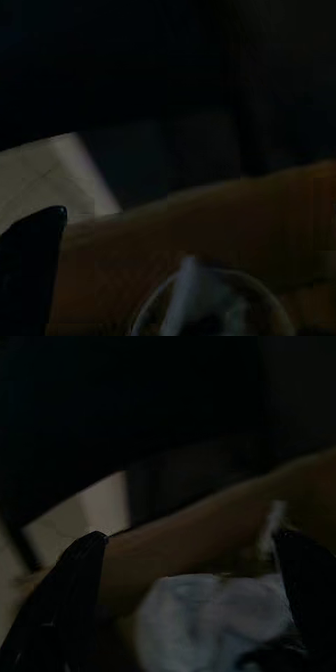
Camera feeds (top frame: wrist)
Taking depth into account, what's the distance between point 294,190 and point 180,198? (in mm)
72mm
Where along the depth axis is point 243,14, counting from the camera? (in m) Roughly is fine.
0.37m
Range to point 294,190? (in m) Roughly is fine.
0.30m
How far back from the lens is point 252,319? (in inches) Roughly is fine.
15in
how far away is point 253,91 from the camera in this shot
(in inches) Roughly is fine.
15in
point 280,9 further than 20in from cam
no
